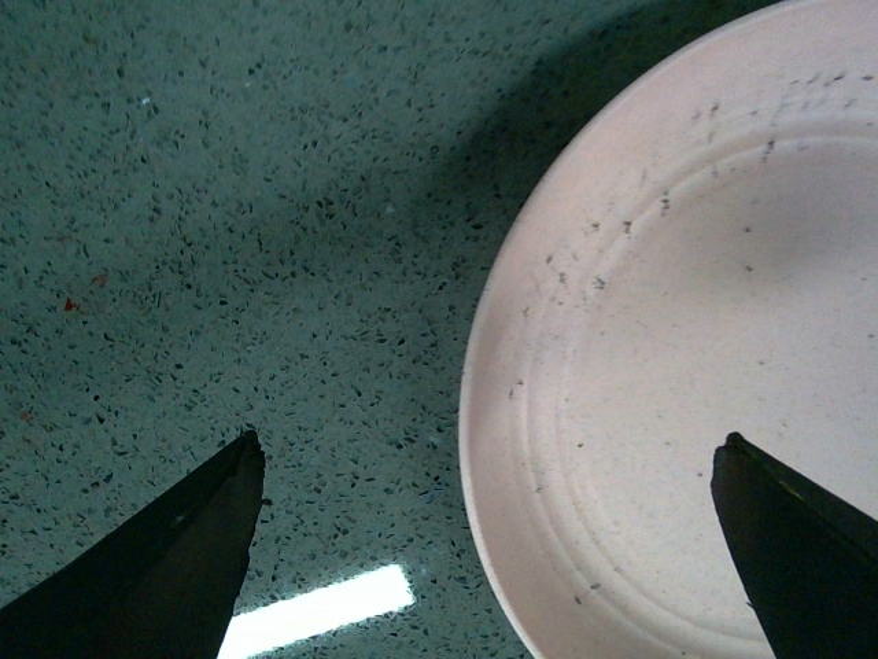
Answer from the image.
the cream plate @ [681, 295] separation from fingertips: 100 millimeters
